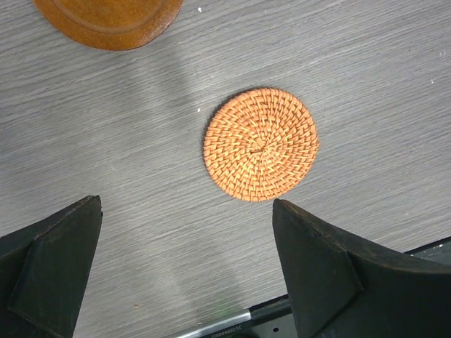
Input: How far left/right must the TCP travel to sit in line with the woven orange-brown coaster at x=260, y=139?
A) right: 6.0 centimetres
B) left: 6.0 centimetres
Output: A)
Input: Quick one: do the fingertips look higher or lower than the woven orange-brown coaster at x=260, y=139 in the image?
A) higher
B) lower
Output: B)
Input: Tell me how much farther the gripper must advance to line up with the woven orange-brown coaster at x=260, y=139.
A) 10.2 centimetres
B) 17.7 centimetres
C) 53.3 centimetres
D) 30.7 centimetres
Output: A)
